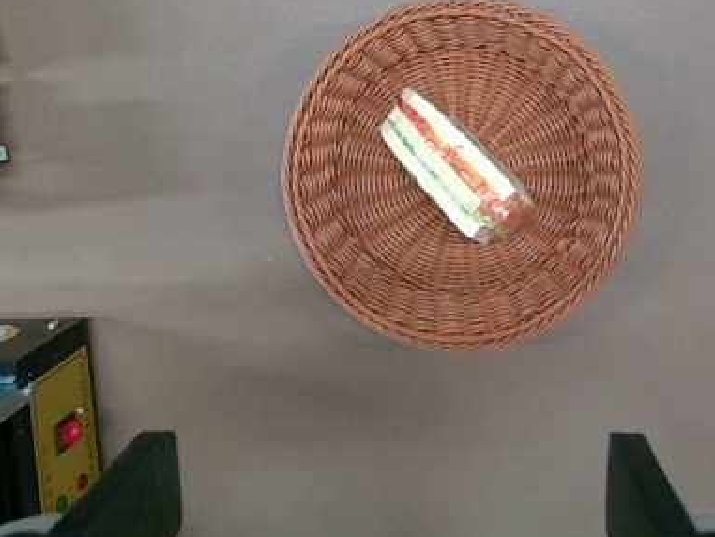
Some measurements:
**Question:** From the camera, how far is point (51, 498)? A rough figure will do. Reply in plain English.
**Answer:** It's about 64 cm away.

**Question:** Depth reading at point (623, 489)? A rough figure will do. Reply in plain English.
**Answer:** About 13 cm.

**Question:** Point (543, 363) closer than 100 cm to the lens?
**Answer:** Yes

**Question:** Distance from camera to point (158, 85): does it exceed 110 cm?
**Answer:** No

